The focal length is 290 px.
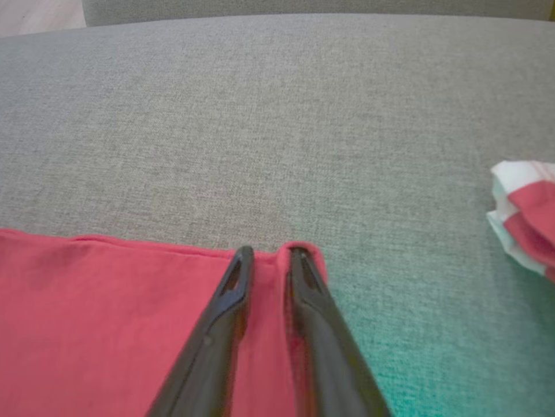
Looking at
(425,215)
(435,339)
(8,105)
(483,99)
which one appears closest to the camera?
(435,339)

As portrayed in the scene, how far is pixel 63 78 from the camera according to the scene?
179 millimetres

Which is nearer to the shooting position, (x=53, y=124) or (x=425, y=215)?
(x=425, y=215)

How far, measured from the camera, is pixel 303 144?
13.4cm

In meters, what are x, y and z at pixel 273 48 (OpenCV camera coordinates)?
(-0.002, -0.096, 0.178)

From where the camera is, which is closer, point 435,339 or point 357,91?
point 435,339

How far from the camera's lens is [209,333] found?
6.8 cm

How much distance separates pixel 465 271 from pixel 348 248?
0.042m

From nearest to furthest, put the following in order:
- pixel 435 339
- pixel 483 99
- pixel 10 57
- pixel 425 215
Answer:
1. pixel 435 339
2. pixel 425 215
3. pixel 483 99
4. pixel 10 57

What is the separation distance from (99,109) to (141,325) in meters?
0.125

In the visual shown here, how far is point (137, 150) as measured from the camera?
0.459 feet

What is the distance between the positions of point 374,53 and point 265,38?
0.068 metres

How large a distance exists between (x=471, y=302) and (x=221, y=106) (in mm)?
140

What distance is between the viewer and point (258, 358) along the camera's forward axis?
9.0 centimetres

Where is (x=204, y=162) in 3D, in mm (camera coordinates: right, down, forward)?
(-34, -21, 133)

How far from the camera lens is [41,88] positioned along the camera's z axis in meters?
0.176

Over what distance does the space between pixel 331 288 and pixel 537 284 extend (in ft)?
0.236

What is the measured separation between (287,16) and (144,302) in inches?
8.47

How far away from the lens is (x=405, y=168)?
124 mm

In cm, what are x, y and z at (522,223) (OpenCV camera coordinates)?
(8.0, 0.5, 9.4)

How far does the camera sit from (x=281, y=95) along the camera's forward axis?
0.153m

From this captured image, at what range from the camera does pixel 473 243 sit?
0.106 meters
